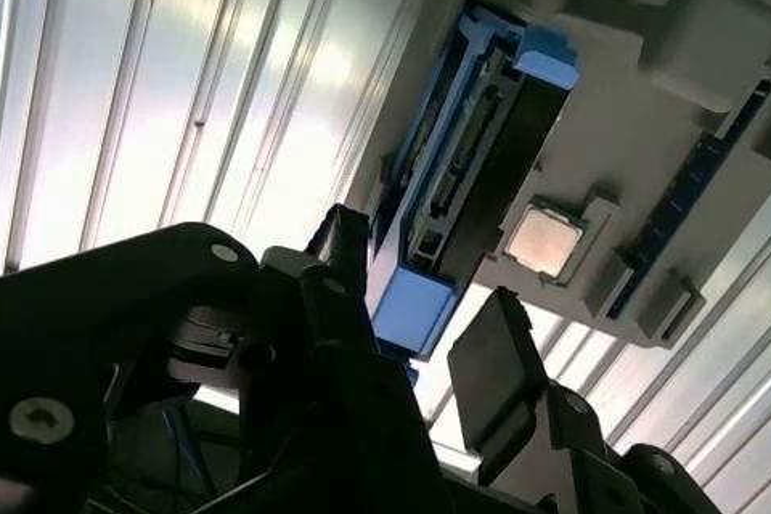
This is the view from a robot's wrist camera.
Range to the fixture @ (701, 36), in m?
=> Approx. 0.175 meters
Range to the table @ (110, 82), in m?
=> Approx. 0.329 meters
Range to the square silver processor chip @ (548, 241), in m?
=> Approx. 0.344 meters
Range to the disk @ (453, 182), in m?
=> Approx. 0.188 meters
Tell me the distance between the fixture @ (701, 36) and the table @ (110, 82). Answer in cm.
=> Approx. 28.0 centimeters
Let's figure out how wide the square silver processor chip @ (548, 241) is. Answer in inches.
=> Approx. 1.2 inches
